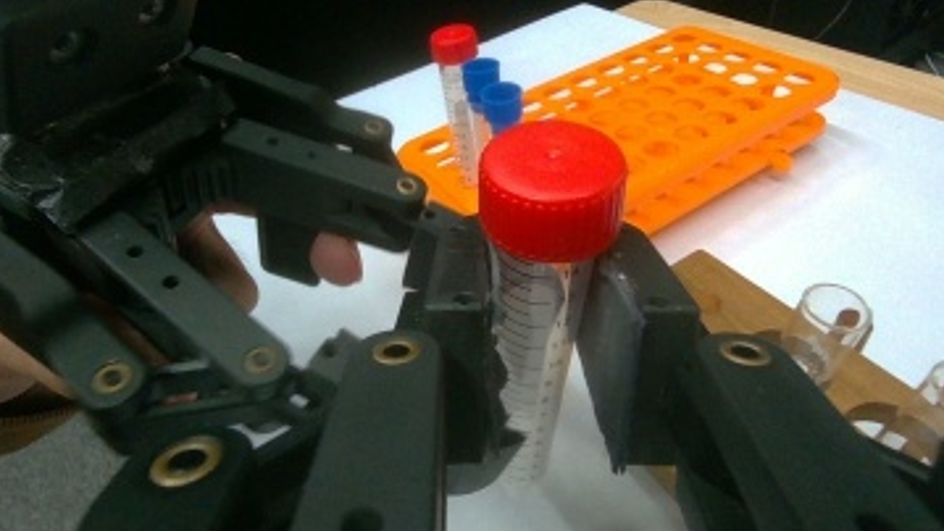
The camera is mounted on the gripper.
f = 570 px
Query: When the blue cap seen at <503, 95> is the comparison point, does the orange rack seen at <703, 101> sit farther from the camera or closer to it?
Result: Farther.
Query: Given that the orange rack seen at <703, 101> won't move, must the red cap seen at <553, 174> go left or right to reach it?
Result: Right.
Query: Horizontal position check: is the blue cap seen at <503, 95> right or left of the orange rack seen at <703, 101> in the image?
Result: Left.
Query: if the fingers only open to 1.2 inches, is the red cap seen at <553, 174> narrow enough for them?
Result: Yes.
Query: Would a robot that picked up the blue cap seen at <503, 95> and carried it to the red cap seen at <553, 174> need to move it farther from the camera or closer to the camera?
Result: Closer.
